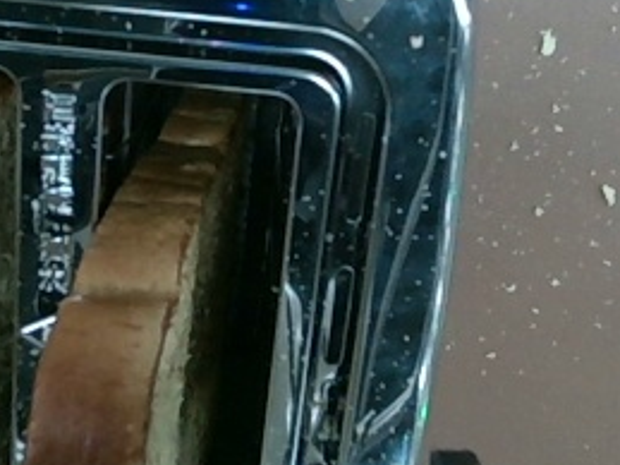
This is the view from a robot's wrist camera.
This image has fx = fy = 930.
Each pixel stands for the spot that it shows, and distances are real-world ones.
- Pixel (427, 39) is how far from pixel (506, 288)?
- A straight line from pixel (506, 288) to pixel (427, 39) would be 0.236 m long.
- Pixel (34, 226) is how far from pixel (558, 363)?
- A straight line from pixel (558, 363) to pixel (34, 226) would be 0.279 m long.
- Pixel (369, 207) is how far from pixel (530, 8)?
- A straight line from pixel (530, 8) to pixel (369, 207) would be 0.198 m long.
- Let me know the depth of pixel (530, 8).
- Seen from the camera, pixel (530, 8) lies at a depth of 0.343 m.
